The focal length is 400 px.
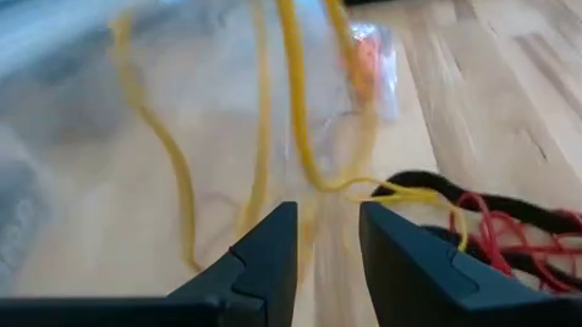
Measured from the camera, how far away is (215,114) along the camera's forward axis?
1.288 ft

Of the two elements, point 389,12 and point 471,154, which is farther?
point 389,12

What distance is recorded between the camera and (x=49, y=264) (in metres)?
0.299

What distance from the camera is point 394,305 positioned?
8.0 cm

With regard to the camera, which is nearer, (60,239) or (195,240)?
(195,240)

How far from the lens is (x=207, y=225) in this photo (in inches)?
11.67

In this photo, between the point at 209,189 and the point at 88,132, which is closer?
the point at 209,189

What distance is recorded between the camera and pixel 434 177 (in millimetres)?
271

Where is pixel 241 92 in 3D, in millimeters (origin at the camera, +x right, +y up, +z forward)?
(-51, 74, 411)

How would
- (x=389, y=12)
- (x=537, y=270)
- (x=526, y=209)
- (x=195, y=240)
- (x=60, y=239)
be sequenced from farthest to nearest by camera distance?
(x=389, y=12)
(x=60, y=239)
(x=195, y=240)
(x=526, y=209)
(x=537, y=270)

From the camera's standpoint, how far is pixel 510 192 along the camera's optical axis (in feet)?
0.868

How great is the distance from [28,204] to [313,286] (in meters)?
0.260

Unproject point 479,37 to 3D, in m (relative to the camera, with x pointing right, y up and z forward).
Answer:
(0.195, 0.131, 0.400)

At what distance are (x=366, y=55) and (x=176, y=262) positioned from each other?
27.0cm

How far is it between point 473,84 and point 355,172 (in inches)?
5.73

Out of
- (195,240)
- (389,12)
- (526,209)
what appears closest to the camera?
(526,209)

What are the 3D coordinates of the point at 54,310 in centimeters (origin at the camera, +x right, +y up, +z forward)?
(-2.0, -1.3, 3.4)

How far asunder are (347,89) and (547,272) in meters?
0.226

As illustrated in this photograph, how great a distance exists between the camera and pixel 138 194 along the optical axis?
0.333 meters

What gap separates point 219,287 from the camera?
0.061 meters

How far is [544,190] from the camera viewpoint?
0.260 meters

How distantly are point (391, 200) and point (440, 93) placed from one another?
0.445ft

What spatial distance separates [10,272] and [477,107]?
39.0 centimetres
